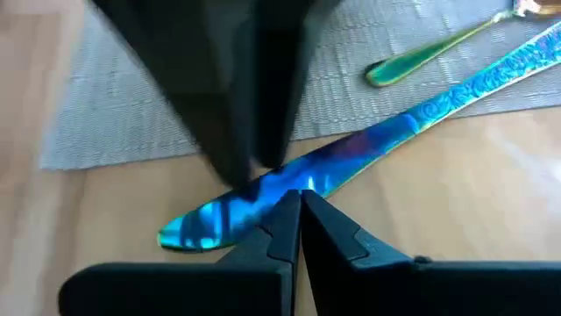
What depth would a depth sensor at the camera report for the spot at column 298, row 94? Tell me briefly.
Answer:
Depth: 9.3 cm.
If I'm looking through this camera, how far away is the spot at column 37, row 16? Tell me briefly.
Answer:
It's about 16.0 cm away.
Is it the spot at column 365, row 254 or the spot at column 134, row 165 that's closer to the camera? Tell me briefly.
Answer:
The spot at column 365, row 254 is closest.
